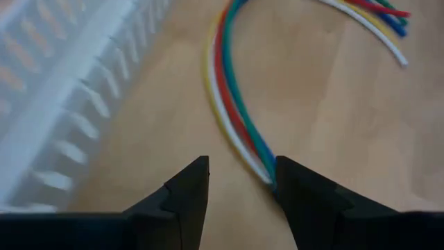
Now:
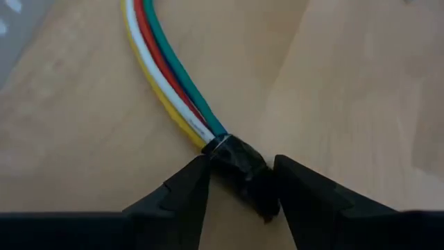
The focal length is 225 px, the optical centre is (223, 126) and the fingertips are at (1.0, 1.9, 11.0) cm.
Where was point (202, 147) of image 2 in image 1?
[266, 183]
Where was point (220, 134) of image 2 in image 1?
[272, 165]
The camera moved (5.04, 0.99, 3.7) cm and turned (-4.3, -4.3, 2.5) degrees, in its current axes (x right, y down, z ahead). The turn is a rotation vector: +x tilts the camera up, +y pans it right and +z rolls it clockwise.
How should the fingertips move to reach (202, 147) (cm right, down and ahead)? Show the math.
In image 1: (266, 183)
Lens distortion: small
Without the rotation = (266, 183) rotated by (4.3, 4.3, -2.5) degrees = (285, 164)
Parallax in x = 285 - 202 = 83 px
Pixels from centre = 285 - 223 = 62 px
Depth = (focal length * move right - pixels from centre * move ahead) / parallax = (225 * 5.04 - 62 * 3.7) / 83 = (1134 - 229.4) / 83 = 904.6 / 83 = 10.9 cm
Right of the camera = (x - centre x) * depth / focal length = (202 - 223) * 10.9 / 225 = -1.0 cm
Down from the camera = (y - centre y) * depth / focal length = (147 - 126) * 10.9 / 225 = 1.0 cm
Offset = (right, down, depth) - fingertips = (-1.0, 1.0, 10.9) - (1.0, 1.9, 11.0) = (-2.0, -0.9, -0.1) cm
Would closing now pinch that exact spot? maybe
